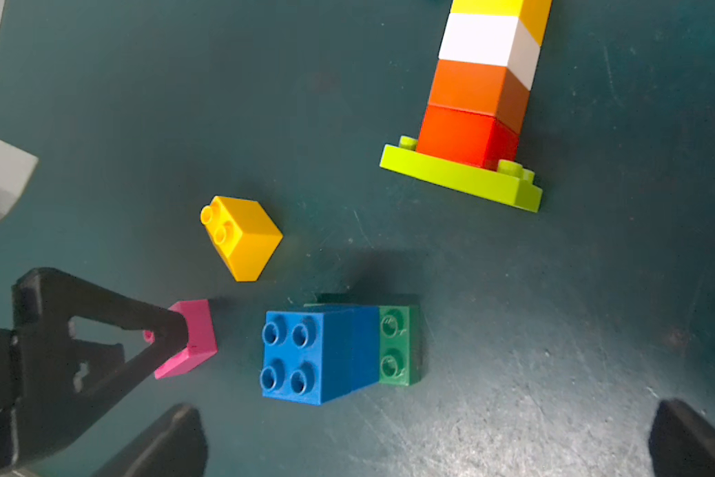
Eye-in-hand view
[request] Seen in this image, does the gripper lie left or right of the blue brick at [322, 342]?
[reply] right
[request] In the wrist camera's frame, what's the left/right, up/down and forward/back translation from the green brick at [400, 319] to the blue brick at [322, 342]?
[reply] left: 0.030 metres, down: 0.000 metres, back: 0.027 metres
